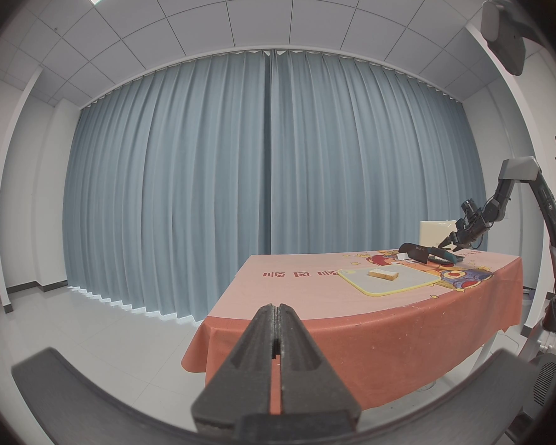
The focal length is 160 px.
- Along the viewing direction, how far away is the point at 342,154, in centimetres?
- That's 130.5 cm.
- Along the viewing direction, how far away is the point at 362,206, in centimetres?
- That's 131.9 cm.
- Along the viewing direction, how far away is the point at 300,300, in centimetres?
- That's 30.4 cm.
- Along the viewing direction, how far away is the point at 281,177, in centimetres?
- That's 128.4 cm.
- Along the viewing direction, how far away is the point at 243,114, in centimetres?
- That's 127.6 cm.
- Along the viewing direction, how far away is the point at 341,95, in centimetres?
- That's 132.7 cm.
